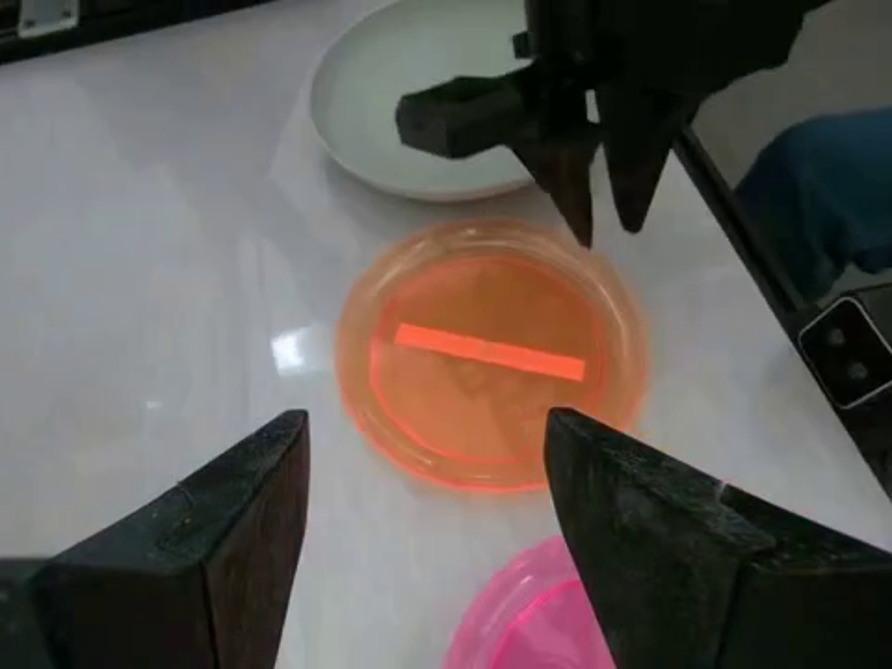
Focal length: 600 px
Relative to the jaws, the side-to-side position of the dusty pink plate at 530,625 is 5.6cm to the right.
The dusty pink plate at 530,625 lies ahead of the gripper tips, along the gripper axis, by 10.6cm.
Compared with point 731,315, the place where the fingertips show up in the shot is lower.
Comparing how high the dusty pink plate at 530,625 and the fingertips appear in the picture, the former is lower.
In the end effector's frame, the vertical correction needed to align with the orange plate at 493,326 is 5.0cm down.
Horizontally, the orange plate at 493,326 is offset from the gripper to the right.
